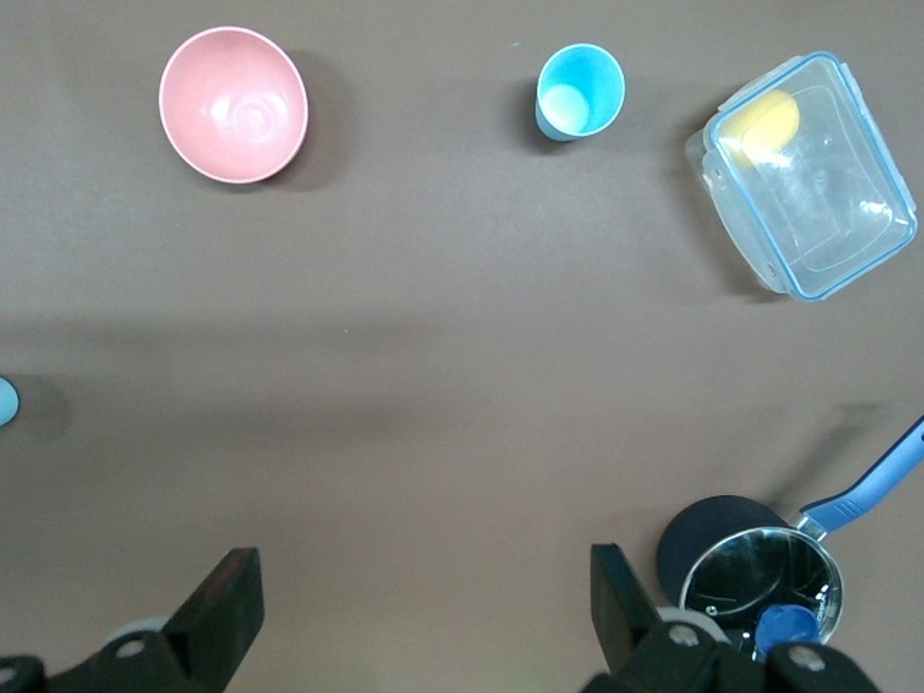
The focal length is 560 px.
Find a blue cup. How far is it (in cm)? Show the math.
Position in the image: (582, 80)
Edge pixels: (580, 44), (580, 136)
Size in pixels = 136 - 44 = 92 px
Actual size ≈ 9.1 cm
Depth = focal length × actual size / size in pixels = 560 × 9.1 / 92 = 55.4 cm
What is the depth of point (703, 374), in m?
0.615
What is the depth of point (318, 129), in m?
0.561
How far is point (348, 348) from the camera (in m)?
0.601
